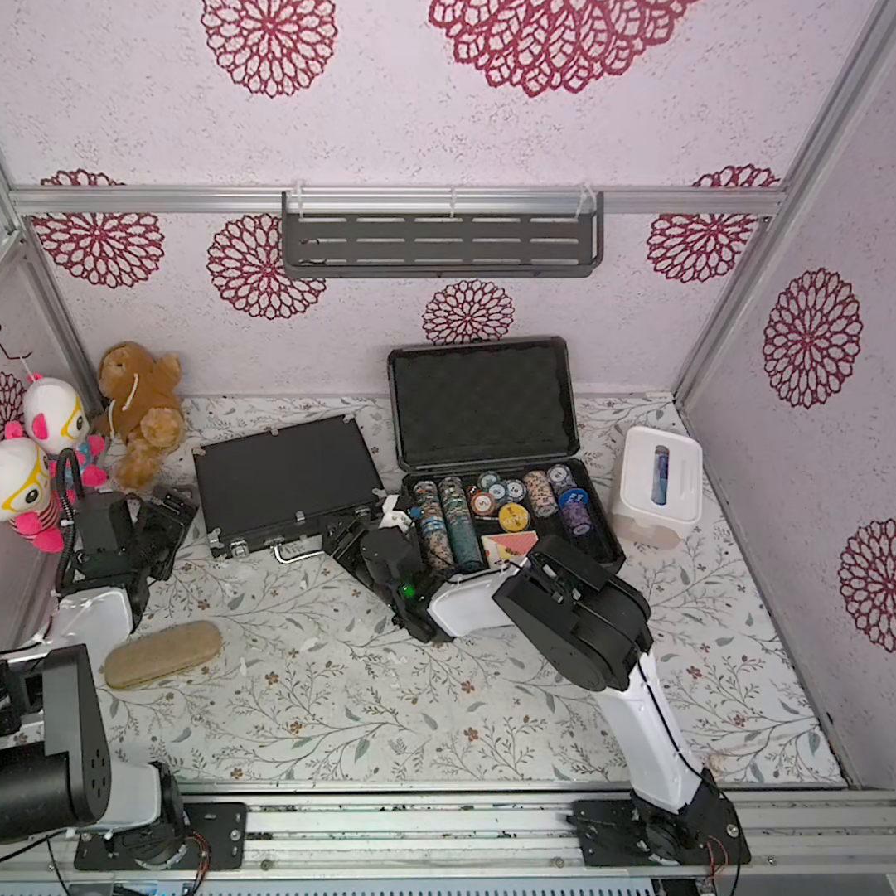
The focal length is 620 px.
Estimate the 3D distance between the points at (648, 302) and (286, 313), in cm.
66.1
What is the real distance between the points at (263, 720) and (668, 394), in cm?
99.9
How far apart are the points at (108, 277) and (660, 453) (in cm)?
99.7
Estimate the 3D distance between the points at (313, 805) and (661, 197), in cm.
99.7
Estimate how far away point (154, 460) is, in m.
1.06
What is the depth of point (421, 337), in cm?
117.6
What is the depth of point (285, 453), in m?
1.08
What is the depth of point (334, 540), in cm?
90.6
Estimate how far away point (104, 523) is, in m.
0.70
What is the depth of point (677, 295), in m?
1.11
